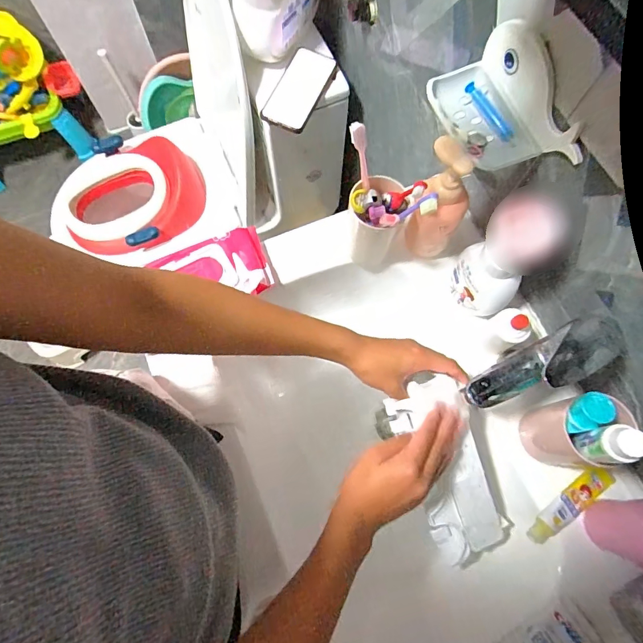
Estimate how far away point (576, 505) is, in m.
0.466
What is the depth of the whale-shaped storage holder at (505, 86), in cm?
41.2
